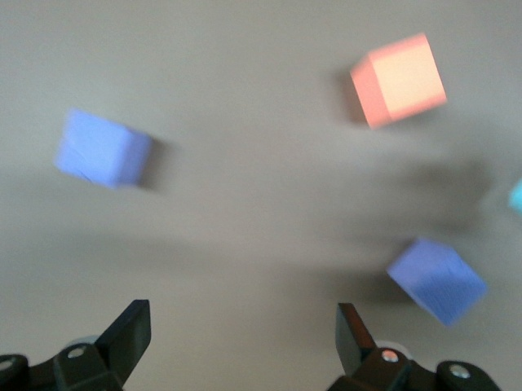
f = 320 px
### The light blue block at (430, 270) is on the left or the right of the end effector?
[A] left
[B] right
B

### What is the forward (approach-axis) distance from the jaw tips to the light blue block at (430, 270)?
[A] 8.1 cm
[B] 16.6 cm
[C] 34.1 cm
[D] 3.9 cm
B

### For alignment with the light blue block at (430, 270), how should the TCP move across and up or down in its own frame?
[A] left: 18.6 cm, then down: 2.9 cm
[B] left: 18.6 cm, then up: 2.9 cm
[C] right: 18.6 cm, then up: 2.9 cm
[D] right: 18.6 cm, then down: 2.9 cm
D

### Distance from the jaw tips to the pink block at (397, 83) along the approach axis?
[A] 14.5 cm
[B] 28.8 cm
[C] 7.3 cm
A

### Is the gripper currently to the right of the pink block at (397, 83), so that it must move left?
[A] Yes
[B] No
B

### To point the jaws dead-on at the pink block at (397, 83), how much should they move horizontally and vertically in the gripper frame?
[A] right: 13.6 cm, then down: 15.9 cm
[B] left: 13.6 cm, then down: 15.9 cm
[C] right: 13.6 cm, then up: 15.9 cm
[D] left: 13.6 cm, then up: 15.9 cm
C

